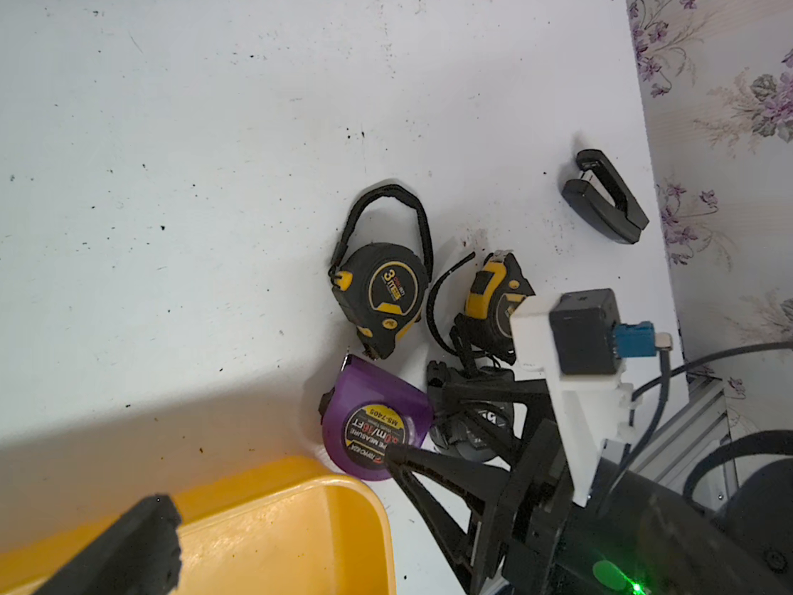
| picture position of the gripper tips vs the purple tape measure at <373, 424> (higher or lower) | Lower. |
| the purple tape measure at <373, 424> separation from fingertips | 0.226 metres. |
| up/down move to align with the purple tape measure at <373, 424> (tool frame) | 0.150 metres down. |
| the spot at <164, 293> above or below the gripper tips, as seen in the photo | Above. |
